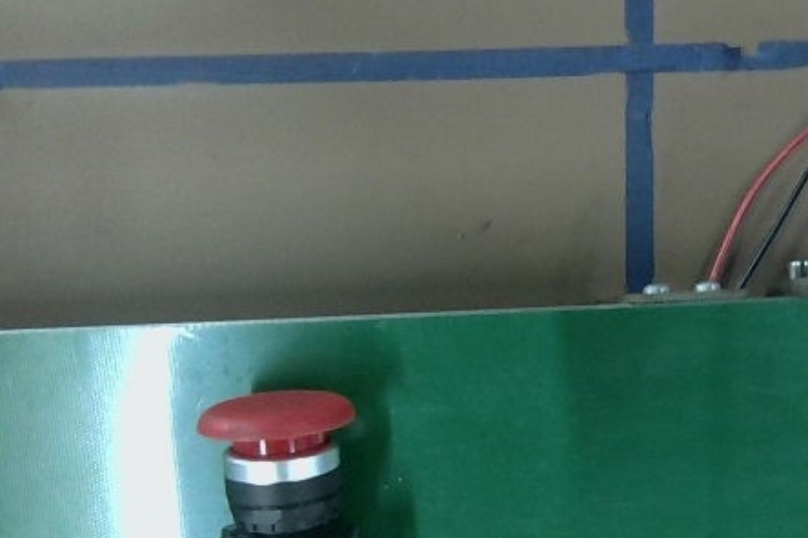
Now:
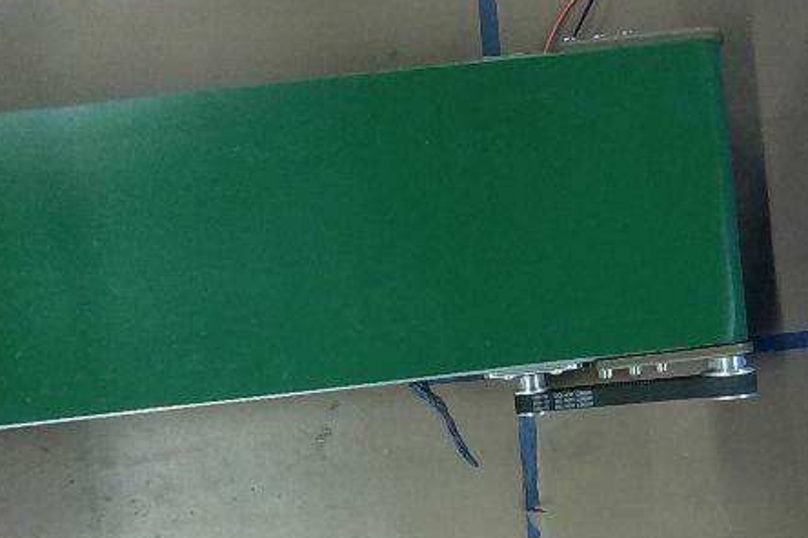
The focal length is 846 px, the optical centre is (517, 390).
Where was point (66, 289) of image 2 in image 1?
out of view
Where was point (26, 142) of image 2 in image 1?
out of view
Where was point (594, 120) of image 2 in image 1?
out of view
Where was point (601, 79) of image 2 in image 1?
out of view
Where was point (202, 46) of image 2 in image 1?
[186, 195]
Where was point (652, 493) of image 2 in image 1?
out of view
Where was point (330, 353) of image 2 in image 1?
out of view
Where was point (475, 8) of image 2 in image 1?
[619, 162]
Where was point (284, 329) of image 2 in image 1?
out of view
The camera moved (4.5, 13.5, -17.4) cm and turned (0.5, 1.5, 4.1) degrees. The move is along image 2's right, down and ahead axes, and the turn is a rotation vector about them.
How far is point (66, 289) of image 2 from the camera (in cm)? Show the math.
In image 1: out of view, so can't triangulate
Depth ≈ 41.3 cm
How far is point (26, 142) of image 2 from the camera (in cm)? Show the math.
In image 1: out of view, so can't triangulate
Depth ≈ 40.7 cm
